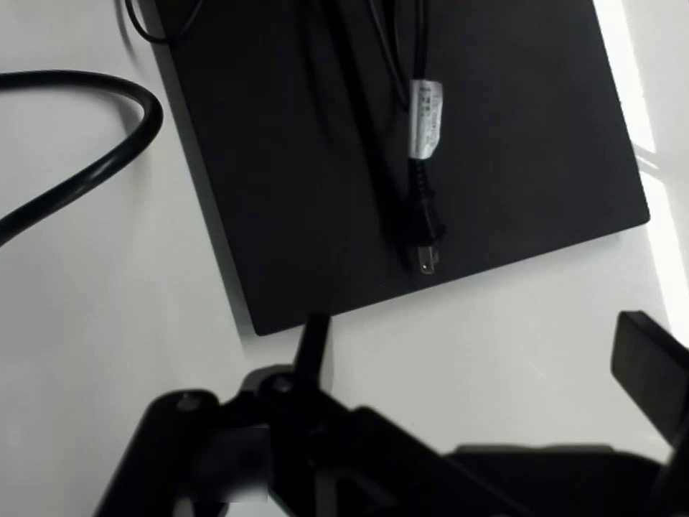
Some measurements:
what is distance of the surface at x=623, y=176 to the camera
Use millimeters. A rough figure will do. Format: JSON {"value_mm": 280}
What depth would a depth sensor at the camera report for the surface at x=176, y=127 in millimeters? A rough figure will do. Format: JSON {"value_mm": 299}
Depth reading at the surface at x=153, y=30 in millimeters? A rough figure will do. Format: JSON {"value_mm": 295}
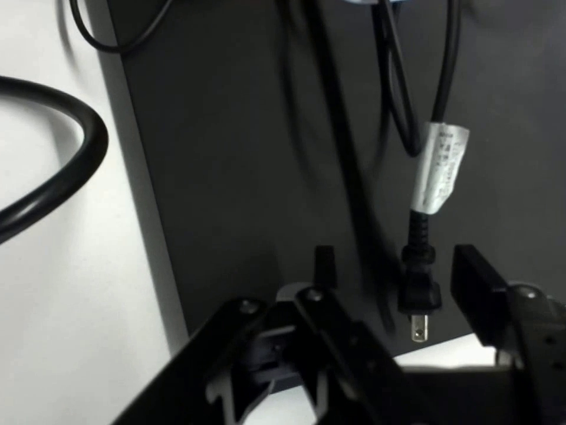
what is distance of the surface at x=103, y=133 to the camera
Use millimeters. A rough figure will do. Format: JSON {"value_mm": 166}
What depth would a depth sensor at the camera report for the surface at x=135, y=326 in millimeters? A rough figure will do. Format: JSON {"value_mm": 204}
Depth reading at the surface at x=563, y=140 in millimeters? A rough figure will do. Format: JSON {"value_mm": 208}
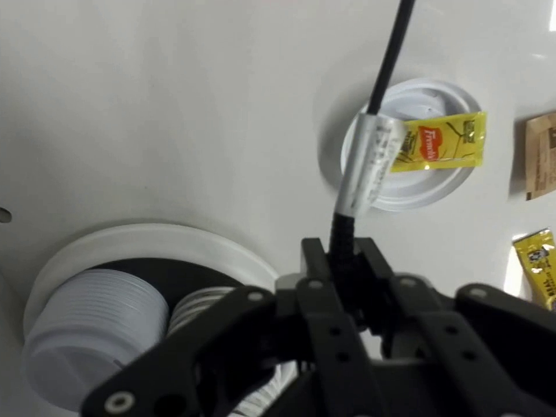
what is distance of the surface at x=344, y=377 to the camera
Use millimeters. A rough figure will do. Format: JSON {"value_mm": 80}
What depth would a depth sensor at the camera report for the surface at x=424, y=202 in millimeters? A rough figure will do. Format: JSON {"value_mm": 300}
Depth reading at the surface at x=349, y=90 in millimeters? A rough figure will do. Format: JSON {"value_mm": 263}
